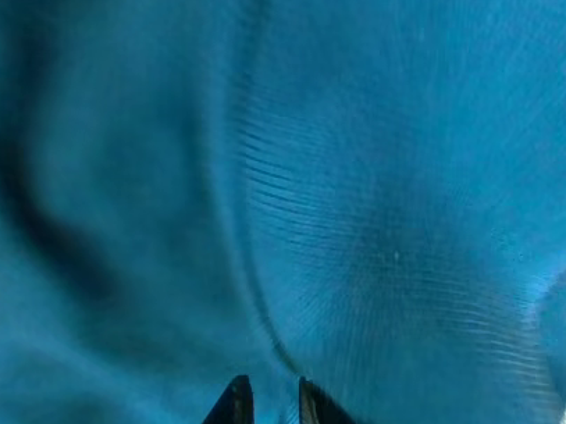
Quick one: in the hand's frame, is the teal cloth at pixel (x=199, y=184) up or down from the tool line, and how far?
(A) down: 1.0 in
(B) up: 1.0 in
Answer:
(B)
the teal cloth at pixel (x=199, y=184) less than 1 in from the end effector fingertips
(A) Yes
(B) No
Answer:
(B)
